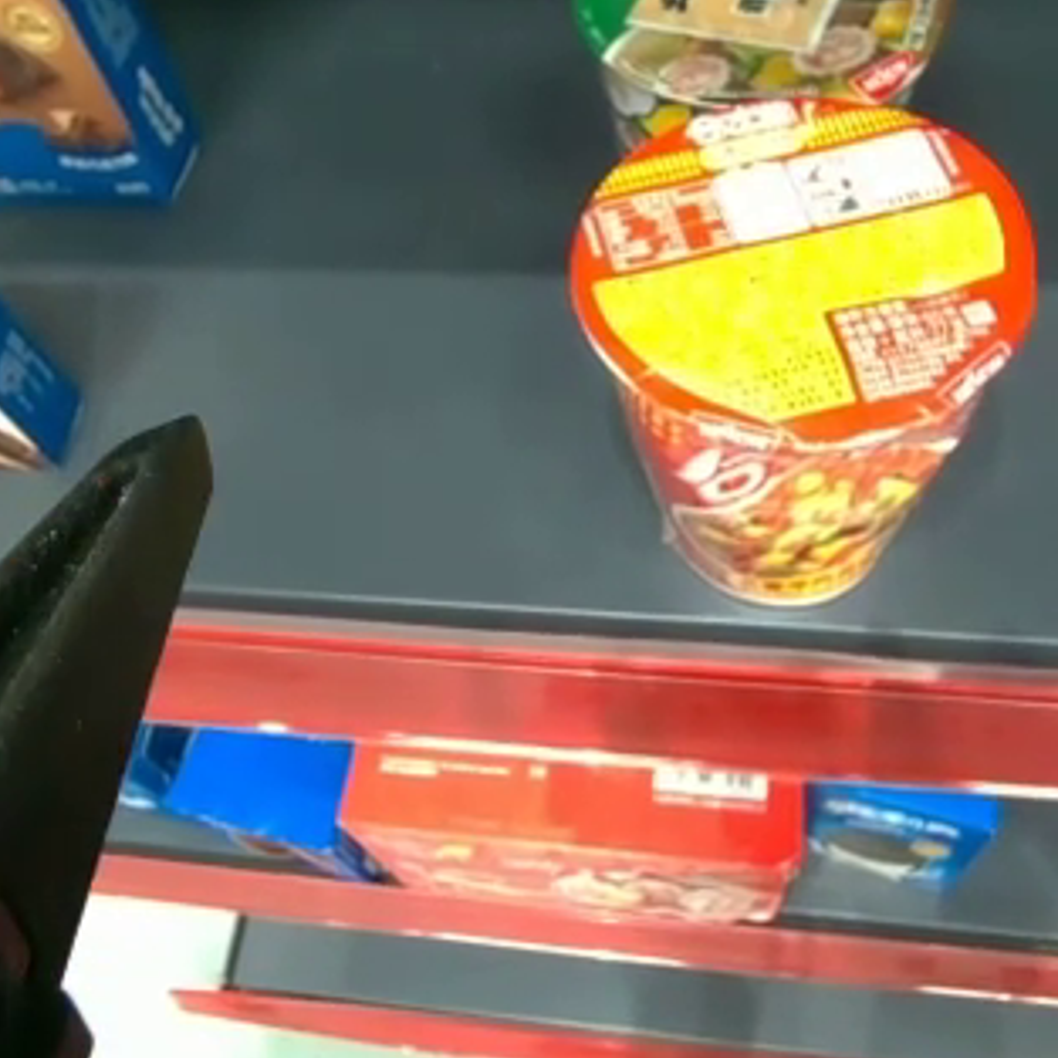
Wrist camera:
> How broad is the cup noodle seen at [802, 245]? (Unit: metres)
about 0.089 m
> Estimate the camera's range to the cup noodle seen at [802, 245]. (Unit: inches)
about 9.0 in
